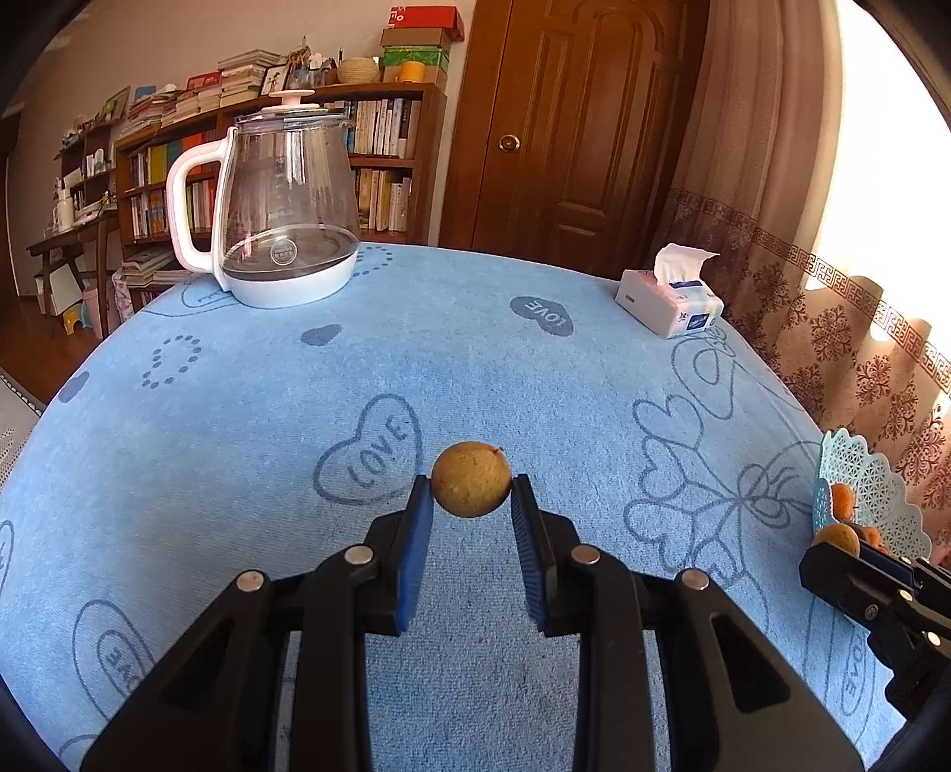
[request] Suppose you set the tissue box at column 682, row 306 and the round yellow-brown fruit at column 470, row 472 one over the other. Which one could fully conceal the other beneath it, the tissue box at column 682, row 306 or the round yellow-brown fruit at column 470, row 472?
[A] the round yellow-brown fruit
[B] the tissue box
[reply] B
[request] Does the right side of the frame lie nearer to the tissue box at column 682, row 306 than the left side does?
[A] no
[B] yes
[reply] B
